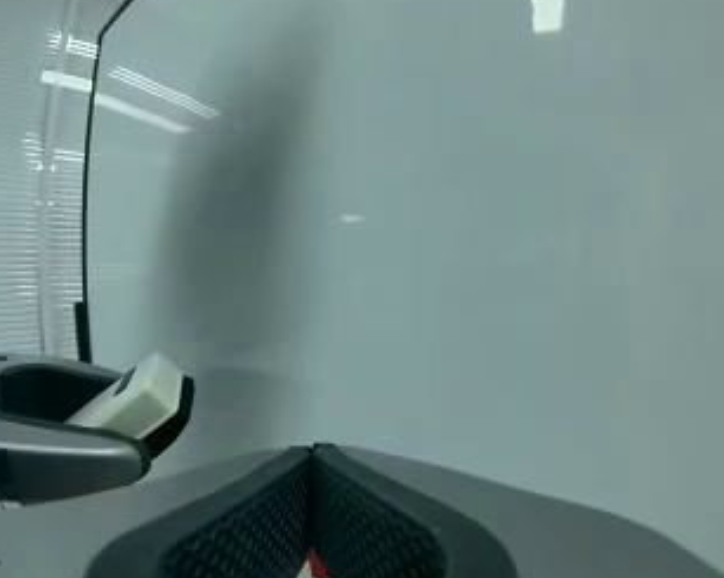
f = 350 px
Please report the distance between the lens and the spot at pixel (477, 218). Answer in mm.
Looks like 216 millimeters.
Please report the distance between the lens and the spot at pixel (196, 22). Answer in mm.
Looks like 344 millimeters.
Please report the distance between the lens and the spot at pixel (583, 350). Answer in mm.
Looks like 192 millimeters.
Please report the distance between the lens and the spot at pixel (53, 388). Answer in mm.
Looks like 167 millimeters.
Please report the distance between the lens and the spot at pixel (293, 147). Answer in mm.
Looks like 281 millimeters.
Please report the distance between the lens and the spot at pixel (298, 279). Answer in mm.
Looks like 290 millimeters.
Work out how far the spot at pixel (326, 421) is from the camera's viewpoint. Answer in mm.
286 millimeters or so.
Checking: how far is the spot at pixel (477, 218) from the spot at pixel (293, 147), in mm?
The distance is about 163 millimeters.
